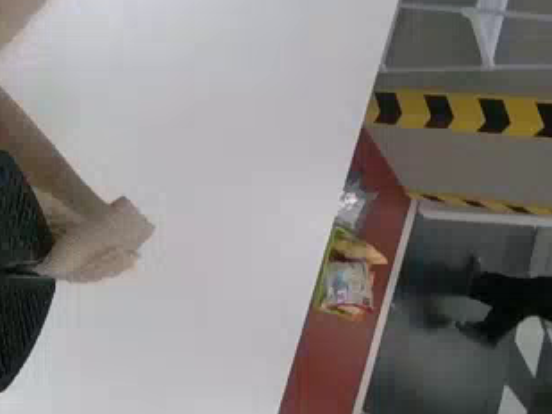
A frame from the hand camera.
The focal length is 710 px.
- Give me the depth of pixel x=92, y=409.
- 37.7 centimetres.
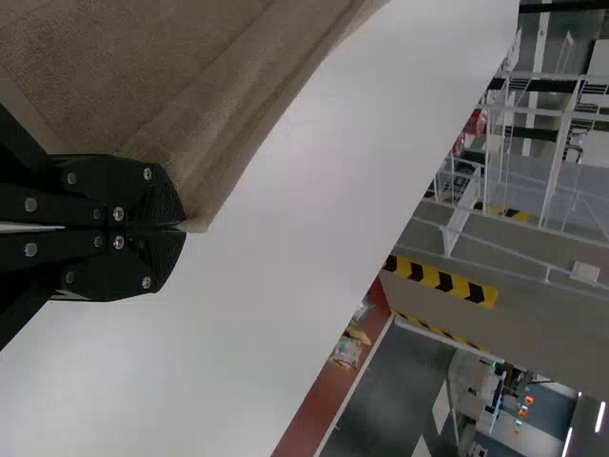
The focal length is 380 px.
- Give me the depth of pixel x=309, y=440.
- 257.8 centimetres.
